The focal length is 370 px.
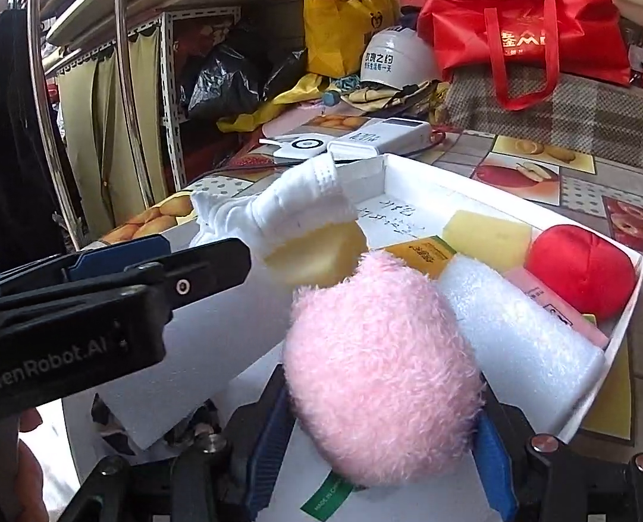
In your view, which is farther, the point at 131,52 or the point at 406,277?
the point at 131,52

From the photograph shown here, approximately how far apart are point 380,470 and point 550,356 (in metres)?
0.081

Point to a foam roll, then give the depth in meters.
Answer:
(512,321), 0.134 meters

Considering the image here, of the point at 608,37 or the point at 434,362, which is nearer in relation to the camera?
the point at 434,362

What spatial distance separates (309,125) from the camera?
0.602m

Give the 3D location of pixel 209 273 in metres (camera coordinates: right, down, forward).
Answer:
(-0.040, 0.004, 0.126)

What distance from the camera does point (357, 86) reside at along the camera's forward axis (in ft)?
2.669

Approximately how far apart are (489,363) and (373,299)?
7.1 cm

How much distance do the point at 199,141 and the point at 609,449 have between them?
118.2 centimetres

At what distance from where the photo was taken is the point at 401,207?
0.320 m

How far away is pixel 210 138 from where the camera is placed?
1100 mm

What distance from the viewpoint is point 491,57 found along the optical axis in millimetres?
522

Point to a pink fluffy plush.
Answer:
(381,375)

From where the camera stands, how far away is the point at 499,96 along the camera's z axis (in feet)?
1.831

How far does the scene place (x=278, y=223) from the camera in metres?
0.166

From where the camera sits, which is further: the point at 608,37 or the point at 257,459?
the point at 608,37

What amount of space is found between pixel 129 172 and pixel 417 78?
39.98 inches

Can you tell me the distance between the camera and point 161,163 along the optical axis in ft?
3.301

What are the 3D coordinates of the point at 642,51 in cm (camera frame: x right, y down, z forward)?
(64.8, -46.8, 45.1)

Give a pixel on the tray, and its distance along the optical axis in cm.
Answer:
(613,345), 12.1 cm
